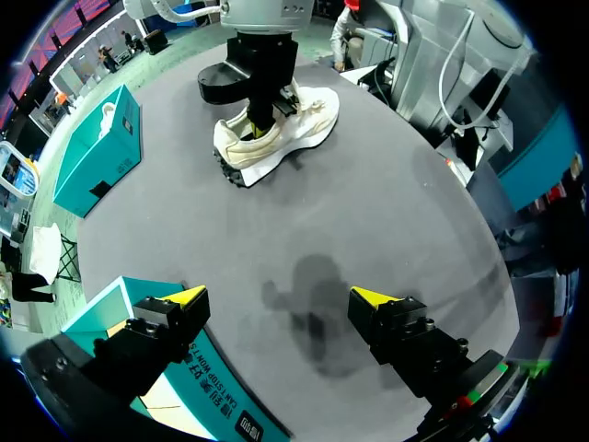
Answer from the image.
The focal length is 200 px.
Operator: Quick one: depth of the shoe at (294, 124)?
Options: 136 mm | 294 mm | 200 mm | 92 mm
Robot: 294 mm
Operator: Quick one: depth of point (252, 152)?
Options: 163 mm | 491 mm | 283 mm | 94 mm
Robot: 283 mm
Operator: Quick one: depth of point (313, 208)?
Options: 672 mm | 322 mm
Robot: 322 mm
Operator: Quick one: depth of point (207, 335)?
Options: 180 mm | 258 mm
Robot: 258 mm
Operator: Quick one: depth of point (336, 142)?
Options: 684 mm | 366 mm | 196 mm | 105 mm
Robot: 366 mm
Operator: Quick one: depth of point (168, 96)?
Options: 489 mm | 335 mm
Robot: 489 mm
